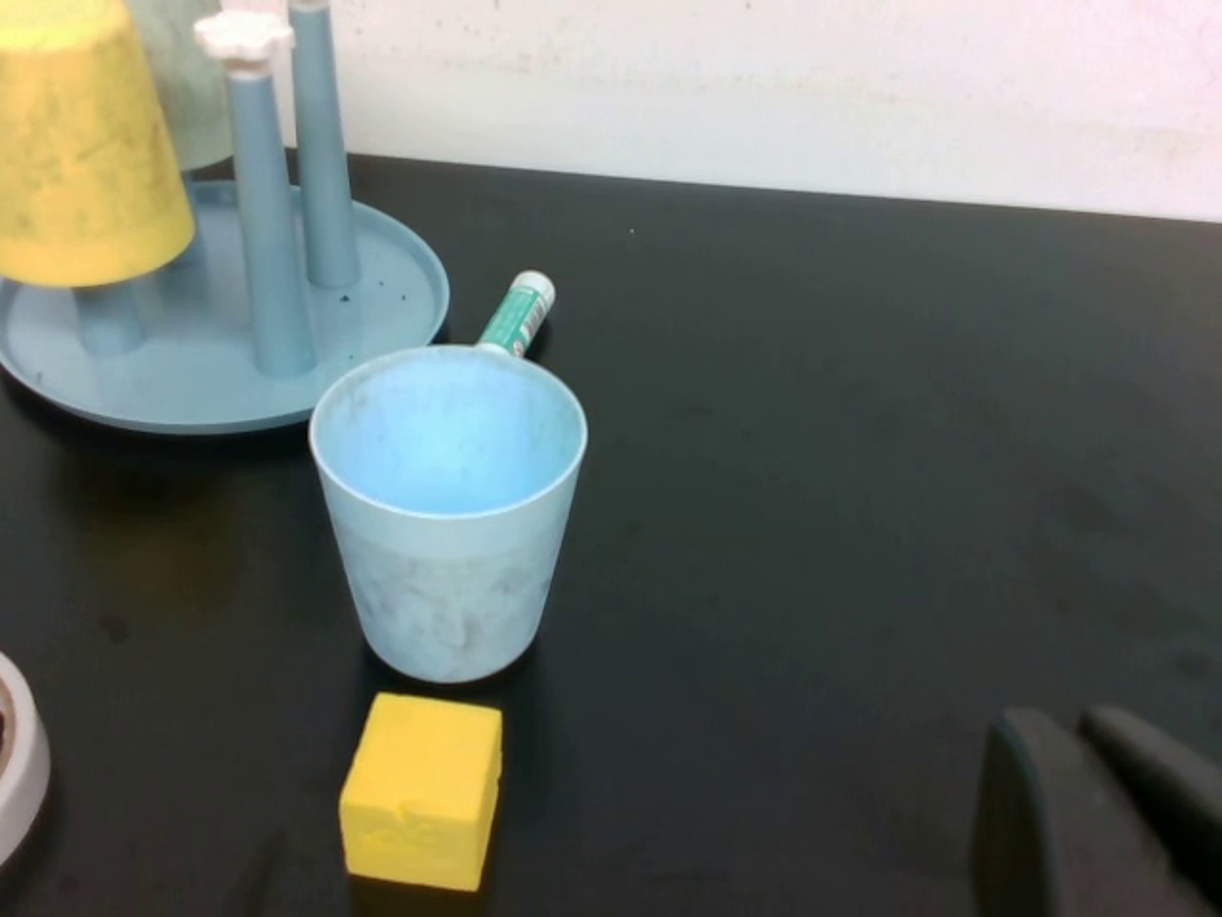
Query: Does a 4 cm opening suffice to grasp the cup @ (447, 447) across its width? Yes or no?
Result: No
